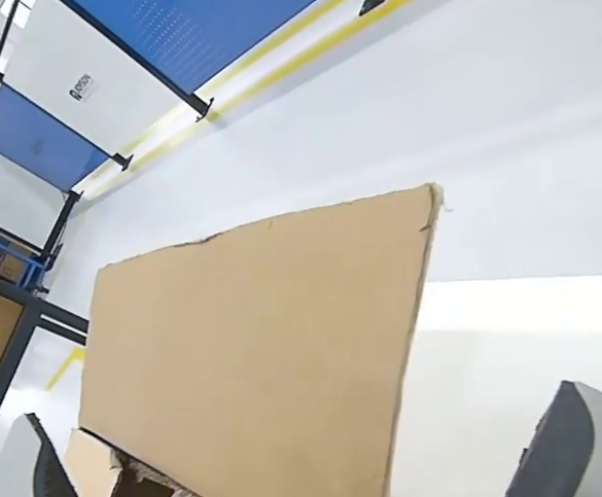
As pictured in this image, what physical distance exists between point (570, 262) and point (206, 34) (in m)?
1.916

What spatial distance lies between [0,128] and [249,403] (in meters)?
3.579

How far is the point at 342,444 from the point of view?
0.143m

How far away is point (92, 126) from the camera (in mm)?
3027

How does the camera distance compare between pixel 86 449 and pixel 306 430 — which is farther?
pixel 86 449

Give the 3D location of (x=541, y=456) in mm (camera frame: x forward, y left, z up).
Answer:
(82, -43, -37)

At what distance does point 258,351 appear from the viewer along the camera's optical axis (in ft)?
0.627

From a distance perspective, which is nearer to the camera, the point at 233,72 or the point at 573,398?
the point at 573,398

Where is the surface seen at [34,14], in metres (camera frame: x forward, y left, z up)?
(2.445, 1.183, 1.025)

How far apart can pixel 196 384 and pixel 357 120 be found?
1.531 metres

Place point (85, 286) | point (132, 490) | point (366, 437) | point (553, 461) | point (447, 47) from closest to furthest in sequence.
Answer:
point (553, 461), point (366, 437), point (132, 490), point (447, 47), point (85, 286)

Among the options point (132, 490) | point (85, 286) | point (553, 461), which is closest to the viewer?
point (553, 461)

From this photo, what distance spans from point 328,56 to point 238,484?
2034mm

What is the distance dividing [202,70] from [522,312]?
2.413m

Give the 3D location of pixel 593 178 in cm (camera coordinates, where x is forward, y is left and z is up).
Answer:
(96.5, -55.6, 13.2)

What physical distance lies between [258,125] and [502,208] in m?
1.296

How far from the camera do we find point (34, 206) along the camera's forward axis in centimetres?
351.5

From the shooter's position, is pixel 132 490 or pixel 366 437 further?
pixel 132 490

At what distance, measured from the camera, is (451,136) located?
132.1cm

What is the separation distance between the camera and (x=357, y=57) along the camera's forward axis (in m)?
1.894

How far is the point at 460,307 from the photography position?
1.169ft

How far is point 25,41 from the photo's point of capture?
8.528 feet

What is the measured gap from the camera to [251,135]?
85.17 inches
